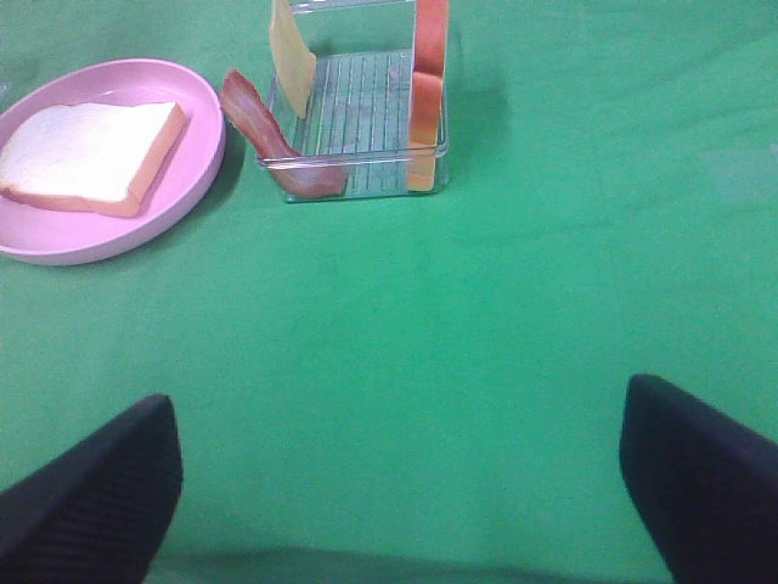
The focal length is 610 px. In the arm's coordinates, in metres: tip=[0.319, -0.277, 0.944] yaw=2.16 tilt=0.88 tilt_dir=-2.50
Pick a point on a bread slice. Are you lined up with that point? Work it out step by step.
Bread slice: pixel (85, 157)
Where the gripper would land, going straight down: (405, 541)
Offset right in the picture ≈ -0.227 m
Offset up in the picture ≈ 0.260 m
Picture right, in the arm's axes = (cos(yaw), sin(yaw)) = (cos(2.16), sin(2.16)) = (-0.556, 0.831)
Picture up, in the arm's axes = (-sin(yaw), cos(yaw)) = (-0.831, -0.556)
Move = offset right × picture right + offset up × picture up = -0.227 × (-0.556, 0.831) + 0.260 × (-0.831, -0.556) = (-0.090, -0.333) m
New position = tip + move = (0.319, -0.277) + (-0.090, -0.333) = (0.229, -0.610) m
Distance to move = √((-0.090)² + (-0.333)²) = 0.345 m
Lined up (within 0.02 m)? 0.345 ≥ 0.02, so no
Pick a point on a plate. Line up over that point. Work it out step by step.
Plate: pixel (37, 236)
Where the gripper would land, going straight down: (405, 541)
Offset right in the picture ≈ -0.262 m
Offset up in the picture ≈ 0.209 m
Picture right, in the arm's axes = (cos(yaw), sin(yaw)) = (cos(2.16), sin(2.16)) = (-0.556, 0.831)
Picture up, in the arm's axes = (-sin(yaw), cos(yaw)) = (-0.831, -0.556)
Move = offset right × picture right + offset up × picture up = -0.262 × (-0.556, 0.831) + 0.209 × (-0.831, -0.556) = (-0.028, -0.334) m
New position = tip + move = (0.319, -0.277) + (-0.028, -0.334) = (0.291, -0.611) m
Distance to move = √((-0.028)² + (-0.334)²) = 0.335 m
Lined up to begin with (within 0.02 m)? 0.335 ≥ 0.02, so no
